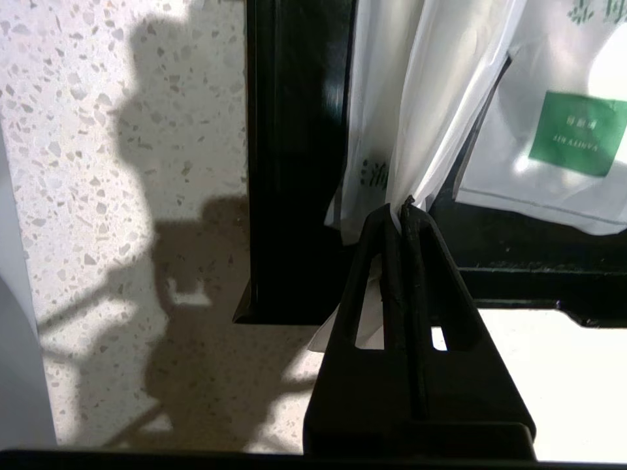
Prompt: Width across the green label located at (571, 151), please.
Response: 3.0 cm.

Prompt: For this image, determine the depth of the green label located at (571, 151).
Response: 15.8 cm.

